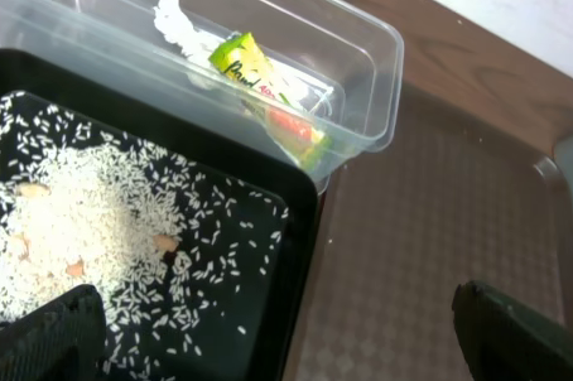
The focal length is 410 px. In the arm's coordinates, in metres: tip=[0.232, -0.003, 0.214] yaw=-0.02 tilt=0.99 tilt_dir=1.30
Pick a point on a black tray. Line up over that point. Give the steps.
Black tray: at (5, 71)
Going straight down, the gripper lands at: (156, 347)
Error right in the picture ~ -0.139 m
Error up in the picture ~ 0.184 m
Picture right, in the arm's axes = (cos(yaw), sin(yaw)) = (cos(-0.02), sin(-0.02)) = (1.000, -0.020)
Picture up, in the arm's axes = (-sin(yaw), cos(yaw)) = (0.020, 1.000)
Move = error right * picture right + error up * picture up = -0.139 * (1.000, -0.020) + 0.184 * (0.020, 1.000) = (-0.135, 0.187) m
Target = tip + move = (0.232, -0.003) + (-0.135, 0.187) = (0.097, 0.184) m
Length of the move = sqrt((-0.135)**2 + 0.187**2) = 0.231 m
Lined up before moving (within 0.02 m)? 0.231 >= 0.02, so no
